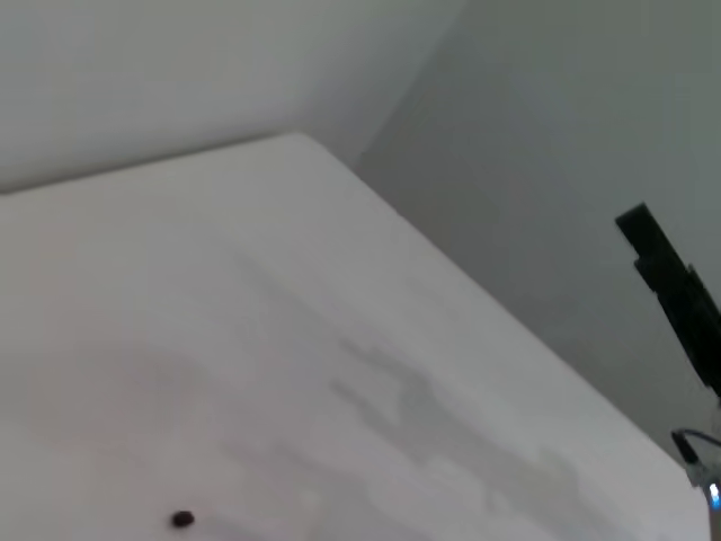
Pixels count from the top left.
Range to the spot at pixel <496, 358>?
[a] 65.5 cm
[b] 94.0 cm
a
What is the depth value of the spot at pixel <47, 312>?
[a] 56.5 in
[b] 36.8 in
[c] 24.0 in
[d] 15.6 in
d
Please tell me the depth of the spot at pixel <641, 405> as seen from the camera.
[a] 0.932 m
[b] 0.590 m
a
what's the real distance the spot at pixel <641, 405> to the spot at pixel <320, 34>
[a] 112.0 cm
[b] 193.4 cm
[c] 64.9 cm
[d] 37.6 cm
c
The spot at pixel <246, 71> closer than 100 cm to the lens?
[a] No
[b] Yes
b
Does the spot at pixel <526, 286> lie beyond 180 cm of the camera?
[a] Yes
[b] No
b
